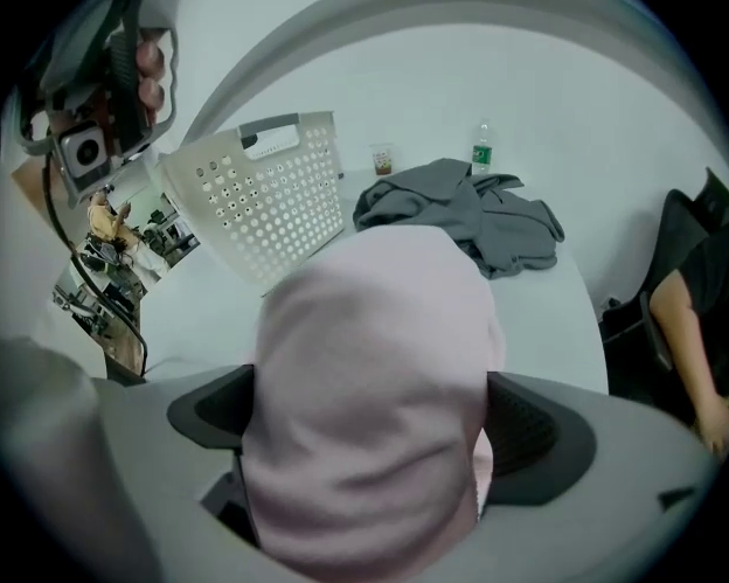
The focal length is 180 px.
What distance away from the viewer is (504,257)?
0.19 metres

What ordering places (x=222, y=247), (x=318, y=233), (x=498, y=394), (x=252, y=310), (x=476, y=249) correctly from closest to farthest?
(x=498, y=394)
(x=222, y=247)
(x=476, y=249)
(x=252, y=310)
(x=318, y=233)

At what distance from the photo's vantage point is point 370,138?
0.62 metres

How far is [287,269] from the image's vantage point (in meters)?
0.27

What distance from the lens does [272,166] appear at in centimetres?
17.8

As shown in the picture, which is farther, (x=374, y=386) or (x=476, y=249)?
(x=476, y=249)

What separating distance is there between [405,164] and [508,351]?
786mm

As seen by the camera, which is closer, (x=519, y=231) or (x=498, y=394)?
(x=498, y=394)

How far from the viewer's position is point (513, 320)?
174 mm

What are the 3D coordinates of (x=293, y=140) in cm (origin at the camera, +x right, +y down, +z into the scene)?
(-9.3, -20.0, 18.2)

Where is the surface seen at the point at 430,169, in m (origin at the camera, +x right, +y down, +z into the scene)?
(0.090, -0.164, 0.203)

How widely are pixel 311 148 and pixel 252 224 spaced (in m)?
0.14

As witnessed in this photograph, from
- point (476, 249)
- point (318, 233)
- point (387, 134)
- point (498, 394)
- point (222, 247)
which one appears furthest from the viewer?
point (387, 134)

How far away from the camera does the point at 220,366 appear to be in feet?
0.61

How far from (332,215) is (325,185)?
58mm

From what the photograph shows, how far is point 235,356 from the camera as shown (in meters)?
0.19

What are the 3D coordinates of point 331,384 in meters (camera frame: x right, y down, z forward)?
(-0.014, 0.041, 0.071)

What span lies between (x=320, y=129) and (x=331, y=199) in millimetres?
116

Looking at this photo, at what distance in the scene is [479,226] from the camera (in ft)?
0.63

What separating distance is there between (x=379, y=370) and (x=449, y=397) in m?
0.03

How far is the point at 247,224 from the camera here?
0.19 metres

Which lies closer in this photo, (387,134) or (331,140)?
(331,140)

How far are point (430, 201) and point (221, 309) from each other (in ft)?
1.18
